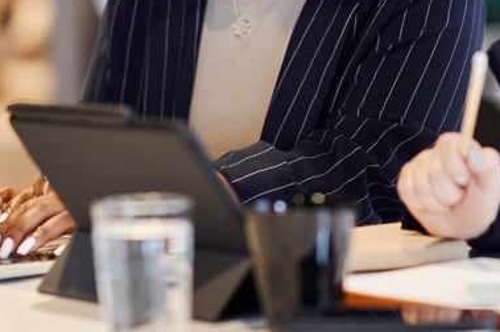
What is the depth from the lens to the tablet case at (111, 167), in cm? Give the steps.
Edge pixels: (38, 287), (255, 287)
Physical size parallel to the image plane ≈ 16.2 cm
Size in the image = 255 - 38 = 217 px
Focal length ≈ 3780 px
Distance from the camera = focal length × physical size / size in the image = 3780 × 16.2 / 217 = 282.2 cm
